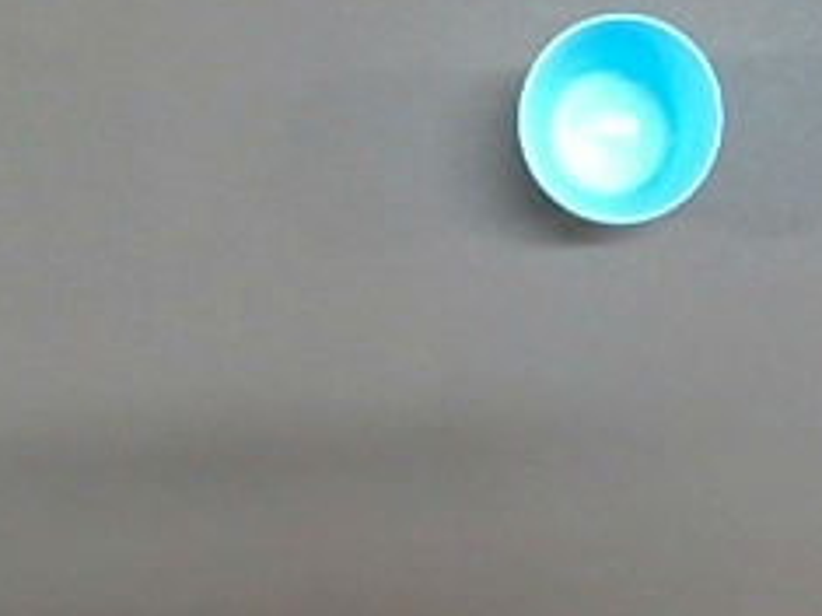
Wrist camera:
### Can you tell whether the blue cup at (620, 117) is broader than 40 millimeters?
Yes

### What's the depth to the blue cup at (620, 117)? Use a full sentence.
Looking through the camera, the blue cup at (620, 117) is about 0.58 meters away.

